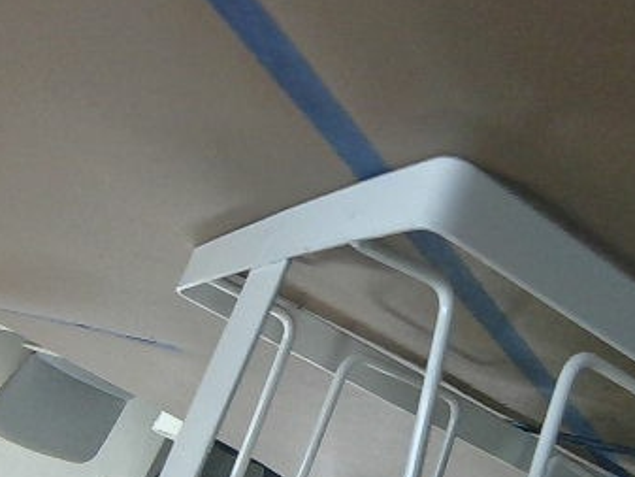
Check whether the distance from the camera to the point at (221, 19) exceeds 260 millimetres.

no

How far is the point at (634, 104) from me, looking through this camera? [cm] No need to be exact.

12

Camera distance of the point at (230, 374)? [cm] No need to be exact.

19

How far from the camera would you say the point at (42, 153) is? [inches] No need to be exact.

9

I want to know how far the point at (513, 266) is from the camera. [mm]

154

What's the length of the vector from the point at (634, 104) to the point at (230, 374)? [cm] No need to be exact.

11

